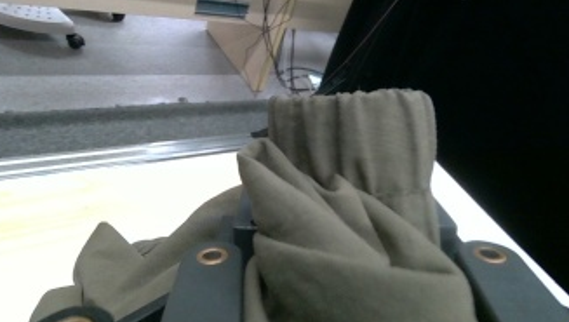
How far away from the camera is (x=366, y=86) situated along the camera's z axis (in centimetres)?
156.4

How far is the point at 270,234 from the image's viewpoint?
0.083 metres

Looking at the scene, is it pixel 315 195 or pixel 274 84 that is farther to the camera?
pixel 274 84

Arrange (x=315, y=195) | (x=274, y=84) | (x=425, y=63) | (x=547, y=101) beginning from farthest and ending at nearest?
(x=274, y=84) → (x=425, y=63) → (x=547, y=101) → (x=315, y=195)

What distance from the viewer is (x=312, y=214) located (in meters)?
0.082

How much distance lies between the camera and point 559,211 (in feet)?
3.575

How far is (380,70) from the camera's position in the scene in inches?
60.11

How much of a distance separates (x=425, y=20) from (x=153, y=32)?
126.7 cm

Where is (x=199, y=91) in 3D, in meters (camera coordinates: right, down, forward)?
(-0.369, -0.300, 1.650)

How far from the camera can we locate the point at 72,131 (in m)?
1.257

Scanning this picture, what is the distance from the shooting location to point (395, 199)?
3.62 inches

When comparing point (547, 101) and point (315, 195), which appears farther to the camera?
point (547, 101)

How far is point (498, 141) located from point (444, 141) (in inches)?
8.17

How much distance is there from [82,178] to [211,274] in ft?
1.266

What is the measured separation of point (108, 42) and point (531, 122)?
1.684 metres

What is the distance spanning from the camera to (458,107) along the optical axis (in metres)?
1.352

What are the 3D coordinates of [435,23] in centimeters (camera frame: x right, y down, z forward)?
(56.0, -50.8, 140.6)

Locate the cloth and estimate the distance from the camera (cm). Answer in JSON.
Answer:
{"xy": [354, 253], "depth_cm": 7.5}
